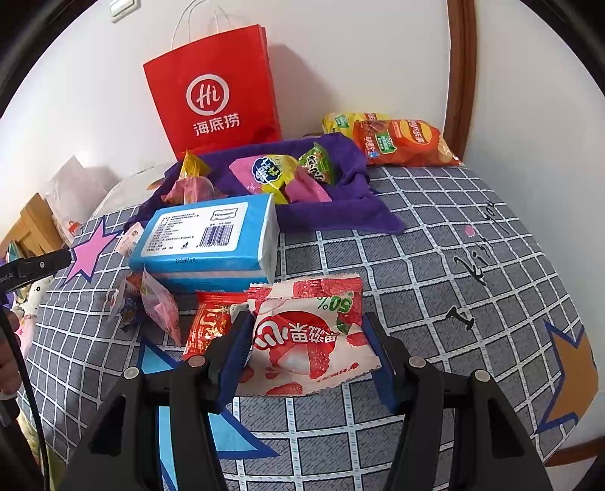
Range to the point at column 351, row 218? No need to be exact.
257mm
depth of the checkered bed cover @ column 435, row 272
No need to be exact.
216mm
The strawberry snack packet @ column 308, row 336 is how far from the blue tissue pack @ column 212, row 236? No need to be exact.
142mm
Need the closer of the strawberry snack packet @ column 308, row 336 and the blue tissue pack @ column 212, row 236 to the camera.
the strawberry snack packet
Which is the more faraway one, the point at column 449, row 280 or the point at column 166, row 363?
the point at column 449, row 280
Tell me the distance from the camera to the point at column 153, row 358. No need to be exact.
176mm
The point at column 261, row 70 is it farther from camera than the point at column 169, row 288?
yes
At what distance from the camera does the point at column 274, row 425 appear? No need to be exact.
137mm
